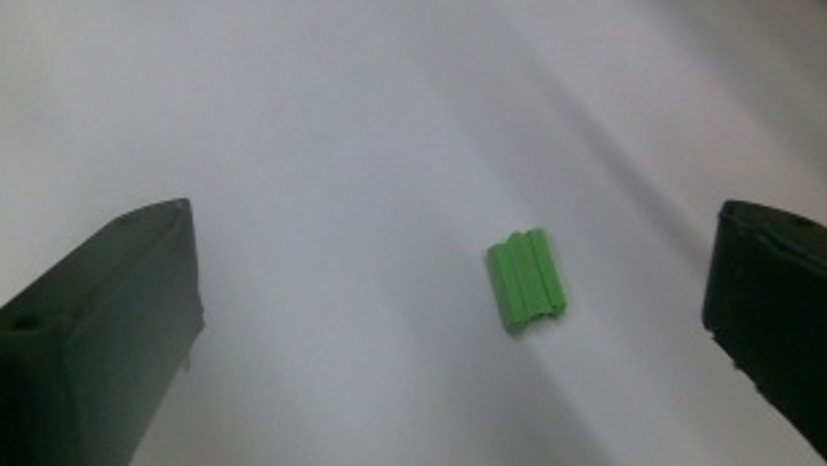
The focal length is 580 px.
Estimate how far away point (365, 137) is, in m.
0.197
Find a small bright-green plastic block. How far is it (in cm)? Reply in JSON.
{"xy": [523, 269], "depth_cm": 16.7}
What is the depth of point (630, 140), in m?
0.192
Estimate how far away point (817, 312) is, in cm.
7.5
